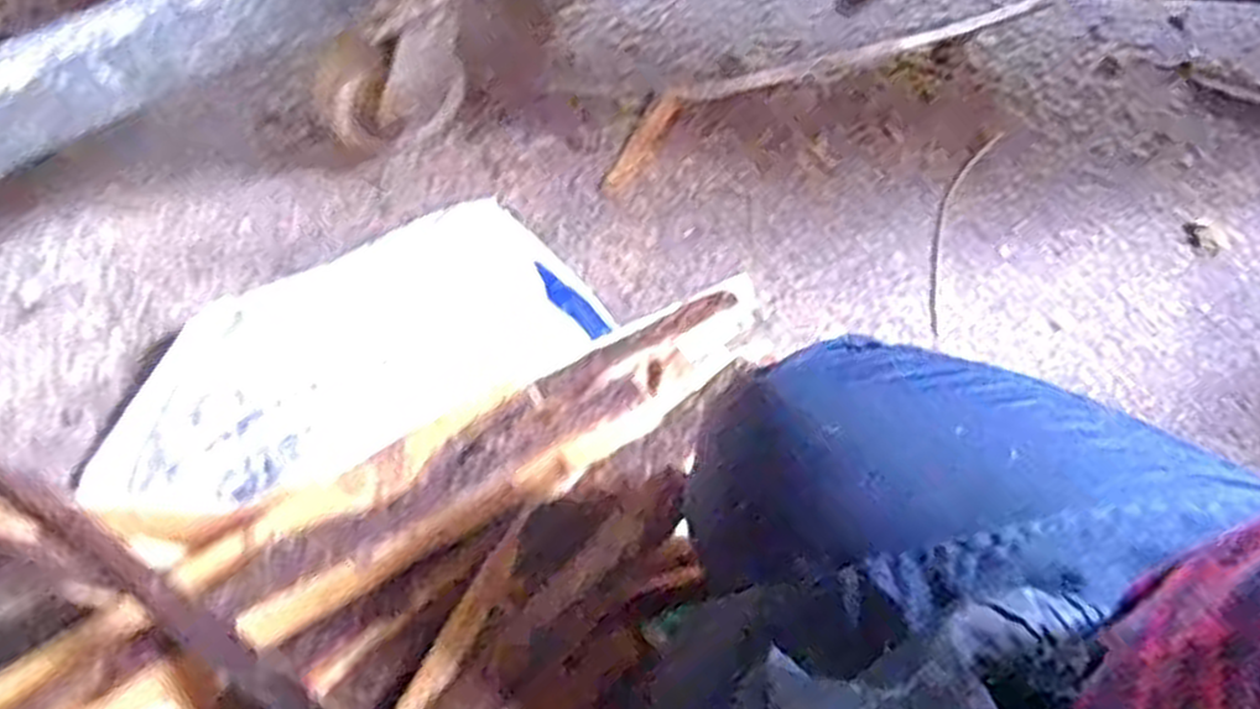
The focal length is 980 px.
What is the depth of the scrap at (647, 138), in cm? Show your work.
Endpoints: (673, 93), (611, 195)
True size ≈ 10.6 cm
Apparent size = √((673 - 611)² + (195 - 93)²) = 119 px
Depth = focal length · true size / apparent size = 980 · 10.6 / 119 = 87.3 cm
